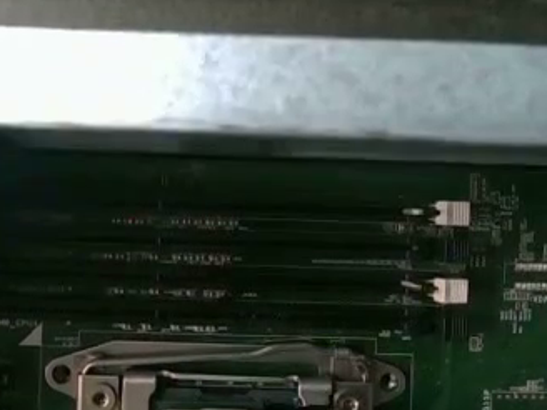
Depth comparison between the point at (417, 165) and the case wall at (225, 82): which is farther?
A. the point at (417, 165)
B. the case wall at (225, 82)
Answer:
A. the point at (417, 165)
Measure how far the cpu cover at (209, 360) and the case wall at (225, 82) are from each other.
A. 2 cm
B. 5 cm
C. 16 cm
D. 8 cm
Answer:
C. 16 cm
From where this photo was taken, how far away is the point at (431, 172)?
A. 34 cm
B. 19 cm
Answer:
B. 19 cm
Tell me how far into the scene the cpu cover at (209, 360) sits, measured from the camera.
A. 68 cm
B. 36 cm
C. 19 cm
Answer:
C. 19 cm
Camera-to-point at (47, 264) range?
A. 144 cm
B. 73 cm
C. 37 cm
D. 19 cm
Answer:
D. 19 cm
Please report the distance between the lens and the point at (187, 170).
A. 12 cm
B. 50 cm
C. 31 cm
D. 19 cm
Answer:
D. 19 cm
Say the depth of the point at (387, 362).
A. 10 cm
B. 19 cm
Answer:
B. 19 cm
Report the depth value at the point at (384, 330).
A. 36 cm
B. 19 cm
C. 10 cm
Answer:
B. 19 cm
